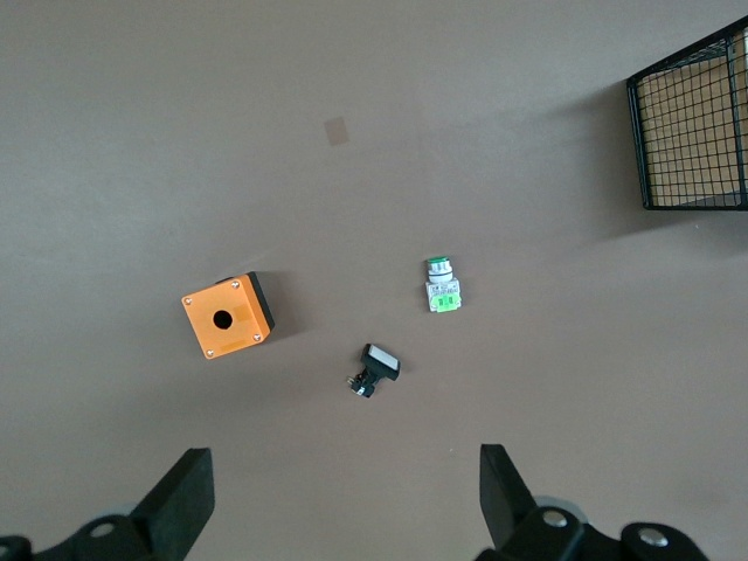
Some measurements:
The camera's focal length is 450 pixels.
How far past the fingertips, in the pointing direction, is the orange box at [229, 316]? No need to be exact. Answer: The approach depth from the fingertips to the orange box at [229, 316] is about 35 centimetres.
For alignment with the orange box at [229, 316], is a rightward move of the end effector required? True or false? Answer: False
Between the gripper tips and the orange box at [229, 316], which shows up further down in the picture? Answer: In the picture, the gripper tips appear further down.
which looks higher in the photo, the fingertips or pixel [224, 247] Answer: Pixel [224, 247] is higher in the photo.
